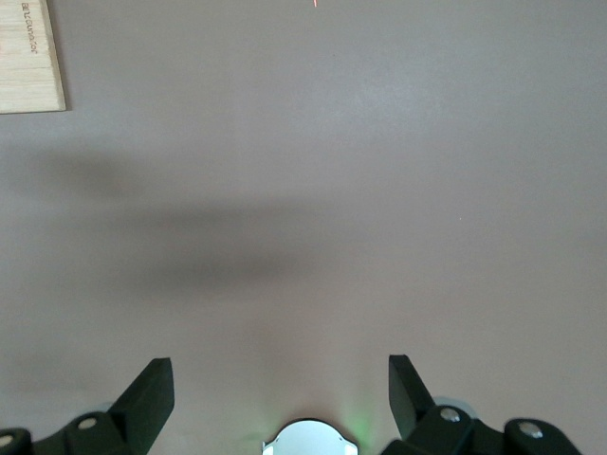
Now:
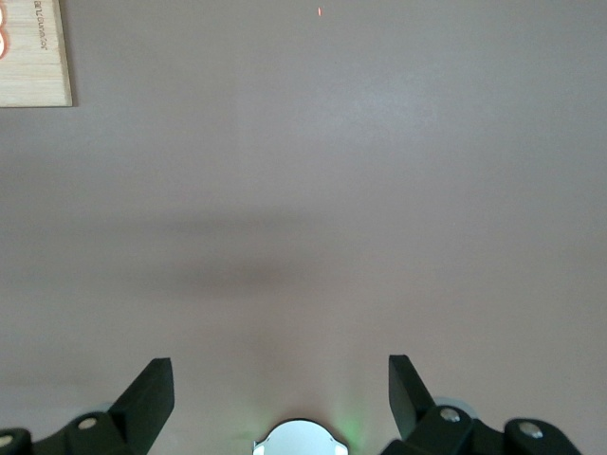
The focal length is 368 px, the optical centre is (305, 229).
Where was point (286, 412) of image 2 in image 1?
[295, 412]
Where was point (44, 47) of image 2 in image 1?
[34, 51]
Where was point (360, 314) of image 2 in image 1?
[367, 312]
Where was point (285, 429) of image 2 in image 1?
[293, 430]
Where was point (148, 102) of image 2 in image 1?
[142, 104]
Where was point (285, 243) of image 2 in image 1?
[288, 243]
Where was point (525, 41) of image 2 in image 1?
[532, 25]
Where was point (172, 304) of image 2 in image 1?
[175, 308]
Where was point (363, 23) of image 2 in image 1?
[361, 13]
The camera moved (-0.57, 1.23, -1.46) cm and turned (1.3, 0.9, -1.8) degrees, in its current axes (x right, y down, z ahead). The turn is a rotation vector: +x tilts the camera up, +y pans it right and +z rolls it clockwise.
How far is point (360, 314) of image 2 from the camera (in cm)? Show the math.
In image 1: (367, 312)
Lens distortion: small
With the camera's turn undone = (367, 312) rotated by (-1.3, -0.9, 1.8) degrees = (359, 322)
Disparity in y = 322 - 314 = 8 px, too small to triangulate
Estimated depth ≈ 67.2 cm
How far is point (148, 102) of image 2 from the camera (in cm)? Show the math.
In image 1: (142, 104)
Lens distortion: small
With the camera's turn undone = (142, 104) rotated by (-1.3, -0.9, 1.8) degrees = (140, 107)
Disparity in x = 140 - 148 = -8 px, too small to triangulate
Estimated depth ≈ 61.0 cm
